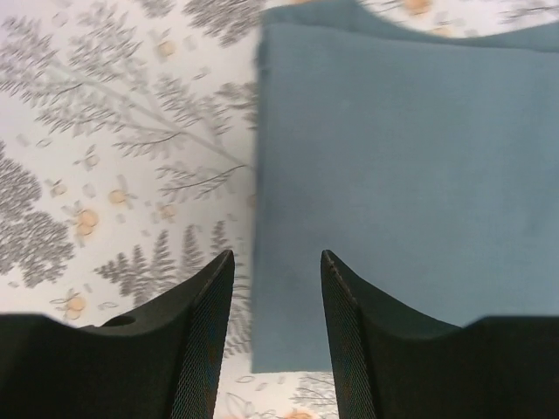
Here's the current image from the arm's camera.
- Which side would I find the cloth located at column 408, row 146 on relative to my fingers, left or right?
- The cloth located at column 408, row 146? right.
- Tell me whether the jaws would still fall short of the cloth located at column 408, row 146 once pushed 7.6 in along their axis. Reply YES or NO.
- NO
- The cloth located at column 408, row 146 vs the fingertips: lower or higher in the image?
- In the image, the cloth located at column 408, row 146 appears higher than the fingertips.
